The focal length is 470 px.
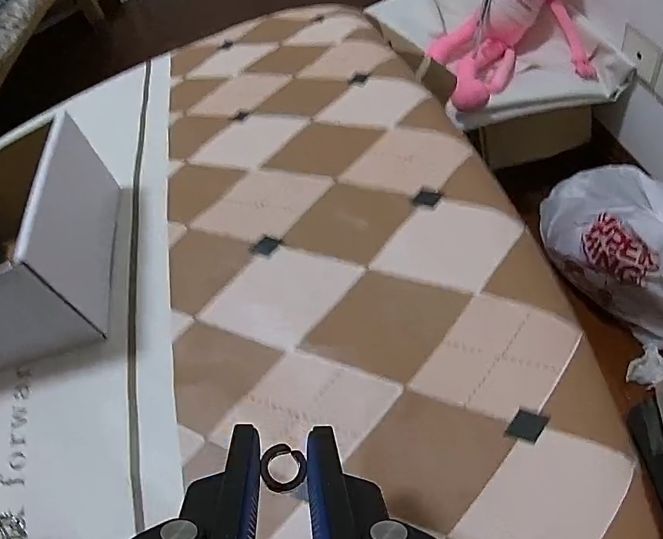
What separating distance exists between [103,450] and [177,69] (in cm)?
32.2

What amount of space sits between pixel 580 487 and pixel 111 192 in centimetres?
29.4

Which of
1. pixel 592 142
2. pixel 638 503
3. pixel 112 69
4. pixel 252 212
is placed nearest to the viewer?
pixel 638 503

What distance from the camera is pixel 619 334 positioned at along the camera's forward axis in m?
0.606

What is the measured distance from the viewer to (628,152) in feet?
2.332

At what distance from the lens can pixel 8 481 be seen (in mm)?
183

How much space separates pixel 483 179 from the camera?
0.238 metres

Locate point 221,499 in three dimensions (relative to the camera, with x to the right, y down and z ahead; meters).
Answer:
(-0.021, 0.045, 0.084)

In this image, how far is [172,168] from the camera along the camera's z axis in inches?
11.46

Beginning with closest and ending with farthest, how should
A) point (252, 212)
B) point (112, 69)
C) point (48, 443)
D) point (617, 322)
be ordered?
point (48, 443)
point (252, 212)
point (617, 322)
point (112, 69)

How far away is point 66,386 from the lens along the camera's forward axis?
21.0 centimetres

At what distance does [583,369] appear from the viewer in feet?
0.561

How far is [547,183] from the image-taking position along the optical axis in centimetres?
77.0

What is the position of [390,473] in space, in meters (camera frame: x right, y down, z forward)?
(0.023, 0.074, 0.163)

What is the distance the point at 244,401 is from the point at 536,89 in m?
0.685

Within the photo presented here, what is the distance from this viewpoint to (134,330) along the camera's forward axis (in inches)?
8.75

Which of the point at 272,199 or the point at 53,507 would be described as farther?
the point at 272,199

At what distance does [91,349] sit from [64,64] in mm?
1996

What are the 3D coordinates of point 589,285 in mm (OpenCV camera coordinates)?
(357, 13, 587)

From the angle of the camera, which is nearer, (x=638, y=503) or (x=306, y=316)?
(x=638, y=503)

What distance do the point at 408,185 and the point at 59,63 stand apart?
2.075m

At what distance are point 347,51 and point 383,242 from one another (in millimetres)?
188
